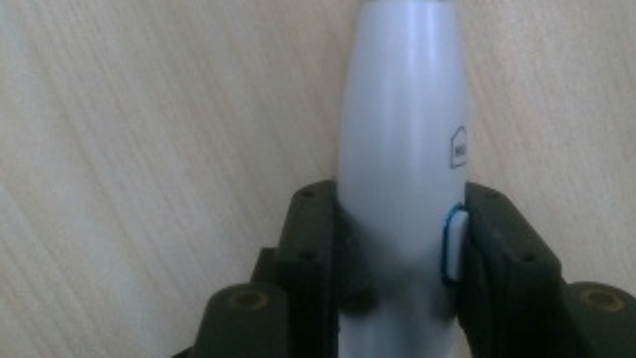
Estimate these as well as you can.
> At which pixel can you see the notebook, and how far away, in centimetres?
not in view
> Please determine how far apart pixel x=62, y=201 and pixel x=555, y=10 are. Use centimetres.
12.3
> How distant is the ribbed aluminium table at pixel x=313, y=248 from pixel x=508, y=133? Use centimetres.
not in view
> How far does the camera sit from the table at pixel x=73, y=86? Use centimetres.
11.6
> How far does the camera sit from pixel x=140, y=185? Use centimetres.
12.1
